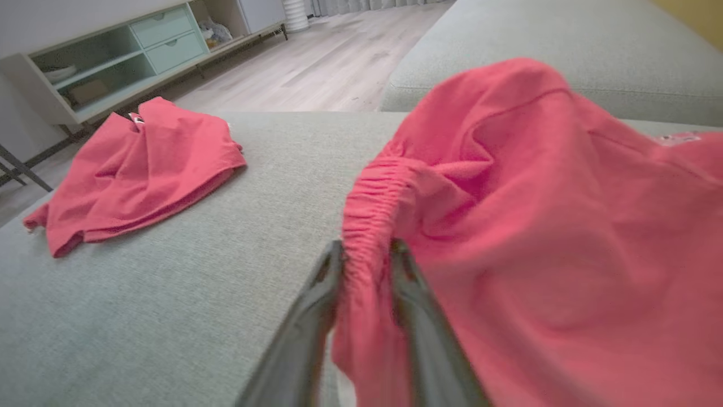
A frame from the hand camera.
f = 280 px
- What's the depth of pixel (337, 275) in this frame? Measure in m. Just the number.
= 0.086
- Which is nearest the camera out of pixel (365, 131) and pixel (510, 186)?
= pixel (510, 186)
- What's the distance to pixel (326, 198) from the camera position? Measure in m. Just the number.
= 0.213
